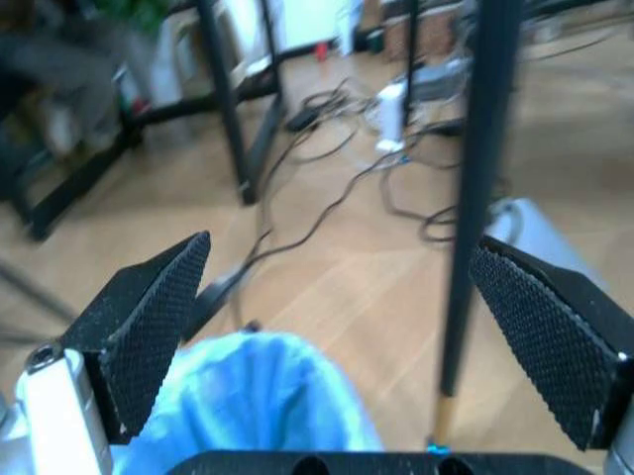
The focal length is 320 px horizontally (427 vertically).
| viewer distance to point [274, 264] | 84.7 cm. |
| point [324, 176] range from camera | 111.4 cm. |
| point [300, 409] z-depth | 35.2 cm. |
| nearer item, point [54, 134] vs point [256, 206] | Point [256, 206]. |
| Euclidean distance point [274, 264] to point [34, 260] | 95.0 cm. |
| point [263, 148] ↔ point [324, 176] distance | 27.6 cm. |
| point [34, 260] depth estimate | 113.6 cm. |
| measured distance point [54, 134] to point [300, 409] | 161.7 cm. |
